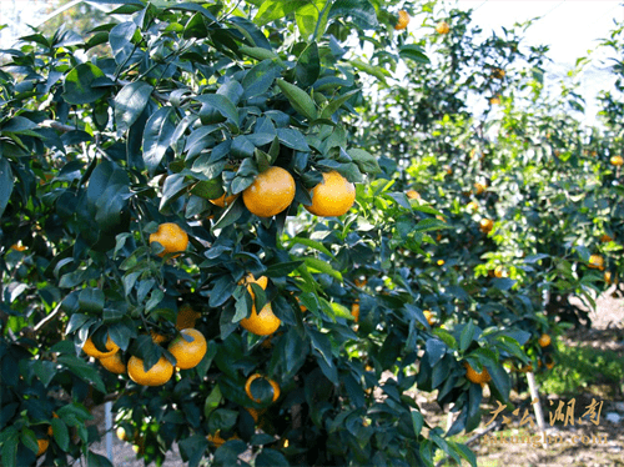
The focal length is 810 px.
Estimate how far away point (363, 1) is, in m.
1.156
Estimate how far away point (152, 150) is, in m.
1.132
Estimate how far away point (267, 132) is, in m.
1.014
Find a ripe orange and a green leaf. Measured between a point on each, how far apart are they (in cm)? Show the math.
Ripe orange: at (270, 192), depth ~ 100.9 cm
Green leaf: at (157, 136), depth ~ 114.1 cm
Gap across the image ~ 18.6 cm
Depth gap = 114.1 - 100.9 = 13.2 cm
Total distance = sqrt(gap across the image**2 + depth gap**2) = sqrt(18.6**2 + 13.2**2) = 22.8 cm
